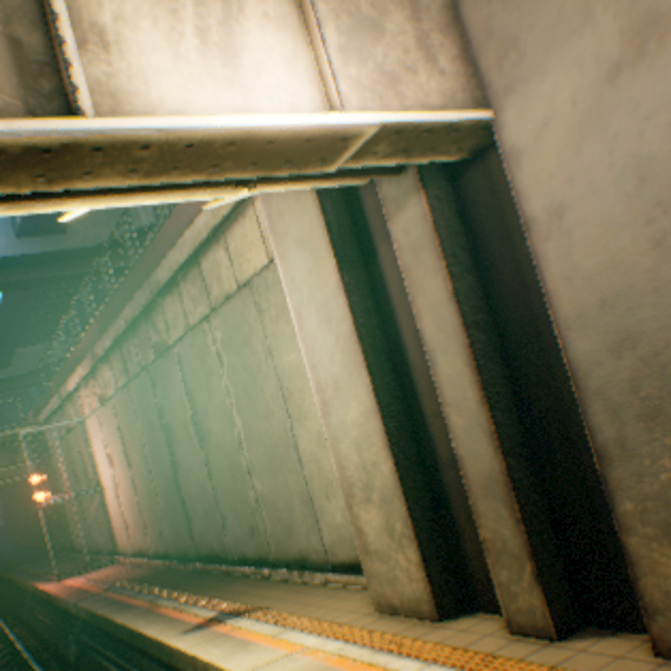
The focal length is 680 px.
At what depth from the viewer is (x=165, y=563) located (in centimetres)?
1698

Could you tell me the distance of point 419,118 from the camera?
5134 mm

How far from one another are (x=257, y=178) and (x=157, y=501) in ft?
44.2

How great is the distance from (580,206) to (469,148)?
130 cm

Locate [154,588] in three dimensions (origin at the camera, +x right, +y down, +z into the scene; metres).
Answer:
(-3.85, 5.40, 13.71)

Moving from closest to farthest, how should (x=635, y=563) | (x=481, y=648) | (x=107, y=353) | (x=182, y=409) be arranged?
(x=635, y=563) < (x=481, y=648) < (x=182, y=409) < (x=107, y=353)

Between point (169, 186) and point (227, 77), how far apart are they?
98 centimetres

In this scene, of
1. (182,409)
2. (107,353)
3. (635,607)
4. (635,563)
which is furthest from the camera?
(107,353)

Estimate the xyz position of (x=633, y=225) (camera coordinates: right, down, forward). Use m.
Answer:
(1.90, -0.67, 4.73)

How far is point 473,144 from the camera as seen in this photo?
233 inches

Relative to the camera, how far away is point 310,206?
7702 mm

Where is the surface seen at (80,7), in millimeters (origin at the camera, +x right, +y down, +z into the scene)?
(-1526, -1909, 4131)

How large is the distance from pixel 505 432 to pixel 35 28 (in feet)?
15.0

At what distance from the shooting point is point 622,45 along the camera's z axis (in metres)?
4.64

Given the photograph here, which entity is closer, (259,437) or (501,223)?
(501,223)

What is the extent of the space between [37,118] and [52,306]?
4557 centimetres

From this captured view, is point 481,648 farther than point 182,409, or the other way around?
point 182,409

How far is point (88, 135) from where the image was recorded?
12.4 feet

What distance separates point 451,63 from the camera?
18.6ft

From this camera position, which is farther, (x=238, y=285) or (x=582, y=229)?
(x=238, y=285)

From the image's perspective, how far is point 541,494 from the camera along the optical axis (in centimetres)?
604

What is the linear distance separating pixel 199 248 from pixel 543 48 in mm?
7930

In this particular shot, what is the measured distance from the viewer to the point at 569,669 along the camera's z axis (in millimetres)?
5029
